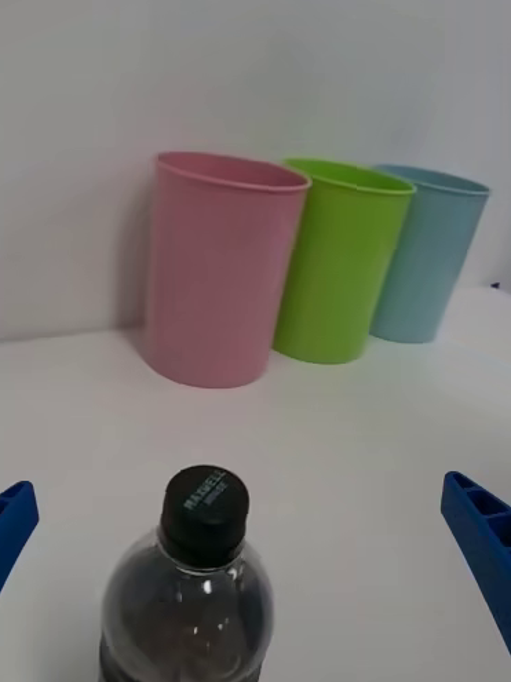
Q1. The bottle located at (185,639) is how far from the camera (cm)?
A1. Approximately 19.0 cm

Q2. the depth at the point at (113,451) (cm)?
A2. Approximately 47.2 cm

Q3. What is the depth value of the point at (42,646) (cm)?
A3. Approximately 30.6 cm

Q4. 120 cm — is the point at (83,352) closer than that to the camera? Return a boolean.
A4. True

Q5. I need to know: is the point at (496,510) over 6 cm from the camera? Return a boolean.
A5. True

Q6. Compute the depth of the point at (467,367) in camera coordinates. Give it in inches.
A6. Approximately 29.6 in

